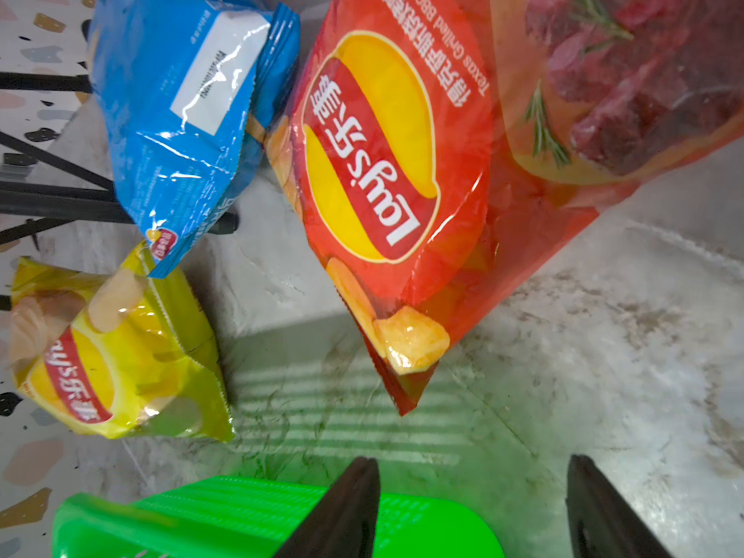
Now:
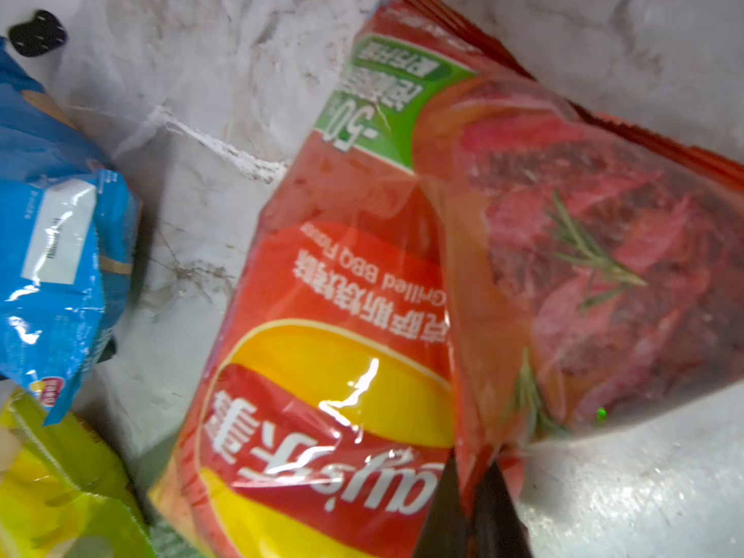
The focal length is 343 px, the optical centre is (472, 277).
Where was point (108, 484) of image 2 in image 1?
[205, 354]
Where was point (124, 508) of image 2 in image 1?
[216, 382]
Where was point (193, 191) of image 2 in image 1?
hidden
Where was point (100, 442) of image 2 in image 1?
[202, 312]
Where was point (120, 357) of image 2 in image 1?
[241, 234]
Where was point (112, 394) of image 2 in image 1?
[221, 268]
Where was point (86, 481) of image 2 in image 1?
[189, 346]
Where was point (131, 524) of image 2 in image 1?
[219, 399]
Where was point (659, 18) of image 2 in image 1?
out of view
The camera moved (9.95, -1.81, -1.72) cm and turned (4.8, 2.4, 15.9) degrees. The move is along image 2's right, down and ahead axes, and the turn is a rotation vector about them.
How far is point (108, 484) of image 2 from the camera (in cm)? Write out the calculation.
Same point in image 1: (205, 354)
Lens distortion: small, but non-square pixels can throw off triangulation
Estimated depth ≈ 29.2 cm
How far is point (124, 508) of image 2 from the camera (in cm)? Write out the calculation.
Same point in image 1: (216, 382)
Lens distortion: small, but non-square pixels can throw off triangulation
Estimated depth ≈ 29.1 cm
